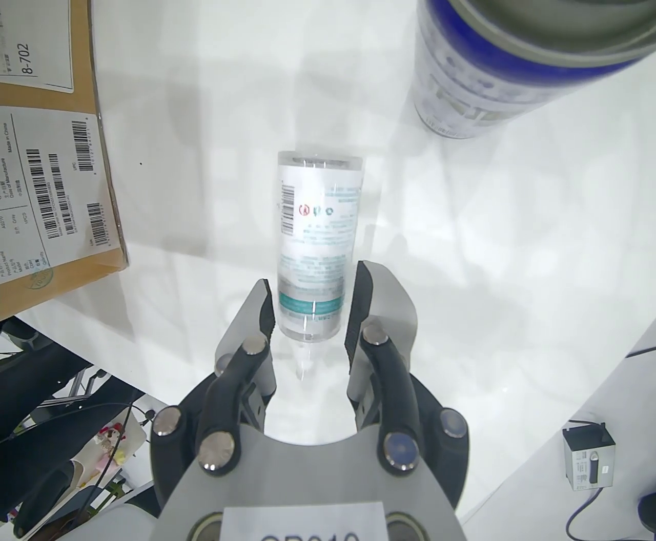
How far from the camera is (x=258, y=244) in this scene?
168 millimetres

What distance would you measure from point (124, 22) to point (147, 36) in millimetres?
23

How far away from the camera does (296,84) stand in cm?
12.1

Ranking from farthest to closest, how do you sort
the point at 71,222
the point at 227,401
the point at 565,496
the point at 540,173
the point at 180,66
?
the point at 565,496
the point at 71,222
the point at 180,66
the point at 540,173
the point at 227,401

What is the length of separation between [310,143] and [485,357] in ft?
0.528

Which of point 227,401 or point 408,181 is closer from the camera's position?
point 227,401

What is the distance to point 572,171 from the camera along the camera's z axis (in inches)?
3.89

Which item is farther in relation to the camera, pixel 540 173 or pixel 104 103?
pixel 104 103

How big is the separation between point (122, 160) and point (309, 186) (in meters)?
0.173

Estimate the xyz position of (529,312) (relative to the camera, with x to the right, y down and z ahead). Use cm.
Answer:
(11.2, 2.1, 12.8)

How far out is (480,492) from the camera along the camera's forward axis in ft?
0.624

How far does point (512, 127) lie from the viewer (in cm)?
10.0

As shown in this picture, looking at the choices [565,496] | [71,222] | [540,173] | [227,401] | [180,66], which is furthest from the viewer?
[565,496]

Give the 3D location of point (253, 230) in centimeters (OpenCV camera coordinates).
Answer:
(-4.5, -2.8, 16.5)

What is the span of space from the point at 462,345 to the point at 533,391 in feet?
0.172

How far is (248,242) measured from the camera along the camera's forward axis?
0.170 m

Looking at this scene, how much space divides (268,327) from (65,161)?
0.629 ft

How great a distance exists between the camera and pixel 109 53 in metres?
0.145

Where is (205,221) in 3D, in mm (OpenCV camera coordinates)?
(-82, -36, 175)

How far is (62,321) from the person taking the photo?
320mm

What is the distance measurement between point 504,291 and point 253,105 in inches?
6.66

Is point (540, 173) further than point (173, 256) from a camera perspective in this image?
No

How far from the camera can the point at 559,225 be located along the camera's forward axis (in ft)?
0.356
